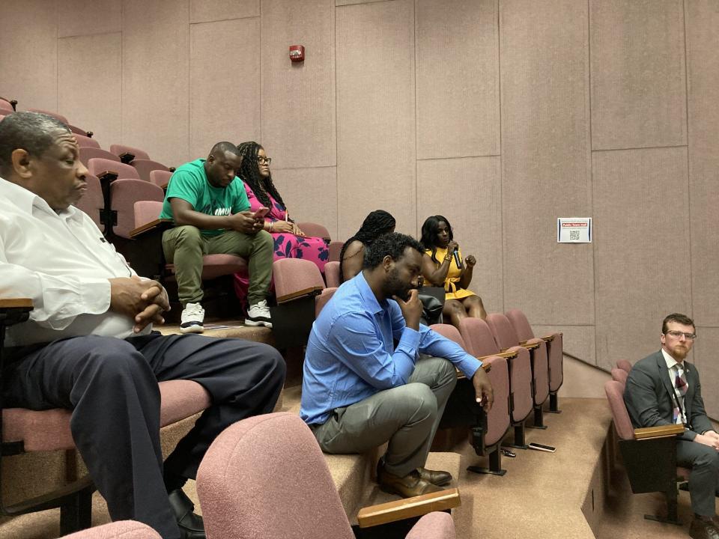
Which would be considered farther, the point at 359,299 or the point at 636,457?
the point at 636,457

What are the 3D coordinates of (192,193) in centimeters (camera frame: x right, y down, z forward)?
(-60, -27, 216)

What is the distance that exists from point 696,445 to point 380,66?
2.76 meters

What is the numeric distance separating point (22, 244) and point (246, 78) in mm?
3259

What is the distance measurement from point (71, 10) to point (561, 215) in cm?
371

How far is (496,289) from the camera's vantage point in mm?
3660

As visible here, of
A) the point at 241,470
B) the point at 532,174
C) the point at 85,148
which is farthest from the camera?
the point at 532,174

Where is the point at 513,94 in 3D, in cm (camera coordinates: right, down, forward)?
(95, -107, 369)

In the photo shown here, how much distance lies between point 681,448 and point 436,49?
8.66ft

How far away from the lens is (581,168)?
360 centimetres

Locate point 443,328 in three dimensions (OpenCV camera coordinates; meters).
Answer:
(0.29, 0.20, 2.08)

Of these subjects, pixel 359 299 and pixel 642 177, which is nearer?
pixel 359 299

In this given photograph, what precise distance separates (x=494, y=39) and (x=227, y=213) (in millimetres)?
2305

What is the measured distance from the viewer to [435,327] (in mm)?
2066

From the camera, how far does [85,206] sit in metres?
2.34

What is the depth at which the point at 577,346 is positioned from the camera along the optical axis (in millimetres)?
3561

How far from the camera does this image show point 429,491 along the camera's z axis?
147 cm

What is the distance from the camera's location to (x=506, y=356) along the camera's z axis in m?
2.17

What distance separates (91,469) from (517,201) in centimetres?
318

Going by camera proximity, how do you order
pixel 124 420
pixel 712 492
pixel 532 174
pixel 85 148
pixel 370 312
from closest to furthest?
pixel 124 420 < pixel 370 312 < pixel 712 492 < pixel 85 148 < pixel 532 174

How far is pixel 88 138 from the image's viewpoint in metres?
3.44

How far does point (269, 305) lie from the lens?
7.86 ft

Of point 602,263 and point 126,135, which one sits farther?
point 126,135
